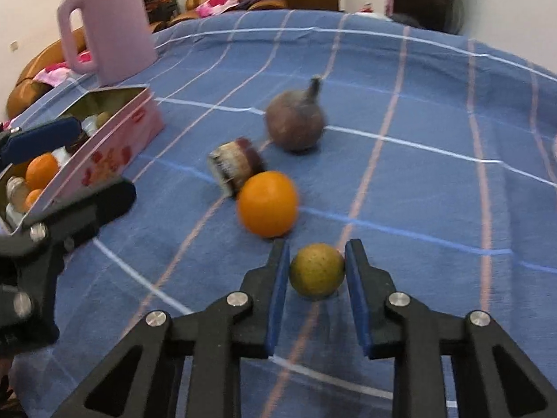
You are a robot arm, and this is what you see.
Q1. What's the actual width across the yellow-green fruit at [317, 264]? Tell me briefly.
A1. roughly 2.4 cm

